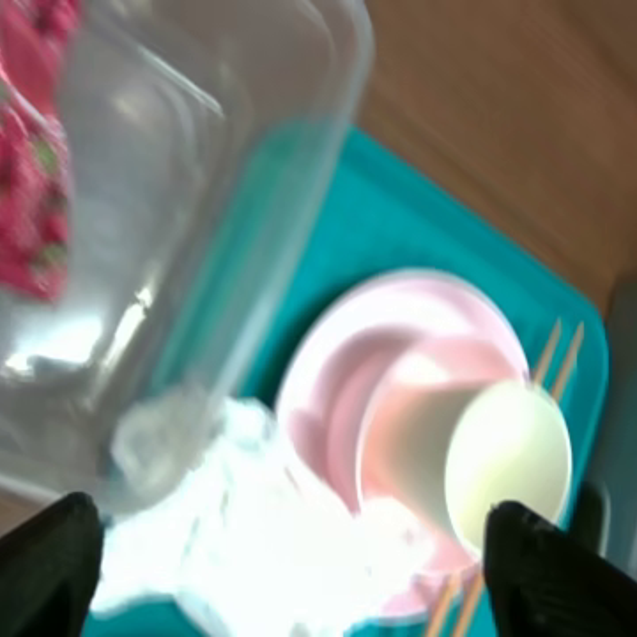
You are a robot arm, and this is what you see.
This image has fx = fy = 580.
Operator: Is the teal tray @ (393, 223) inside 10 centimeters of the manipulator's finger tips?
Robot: no
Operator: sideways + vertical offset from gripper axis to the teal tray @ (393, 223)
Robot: 5.6 centimeters to the right / 2.3 centimeters down
